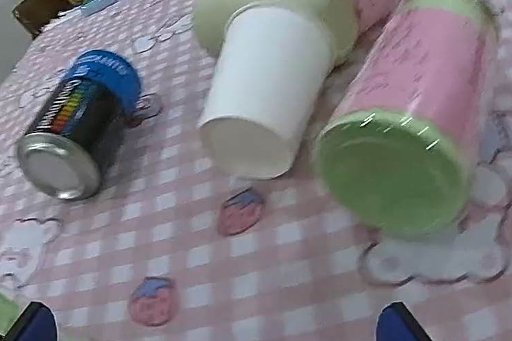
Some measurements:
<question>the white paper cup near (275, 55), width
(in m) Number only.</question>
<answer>0.057</answer>
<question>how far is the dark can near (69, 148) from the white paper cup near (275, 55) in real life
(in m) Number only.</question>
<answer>0.138</answer>
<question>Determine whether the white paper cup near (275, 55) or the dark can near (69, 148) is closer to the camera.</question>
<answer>white paper cup</answer>
